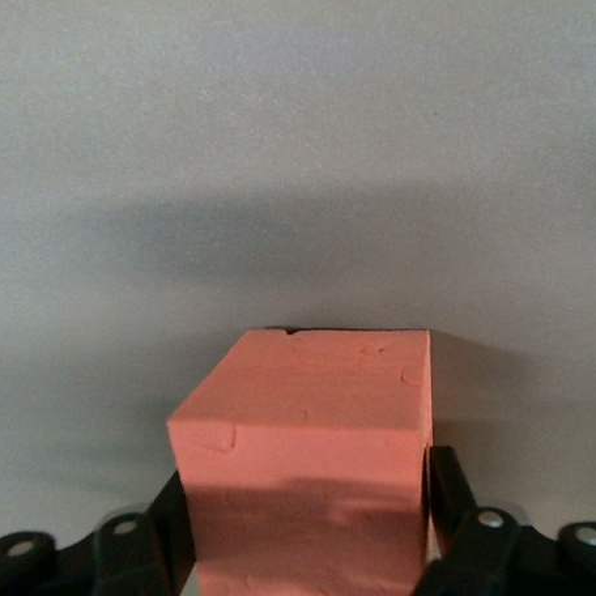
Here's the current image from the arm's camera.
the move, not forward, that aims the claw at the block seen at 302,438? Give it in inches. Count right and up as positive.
[0, 1]

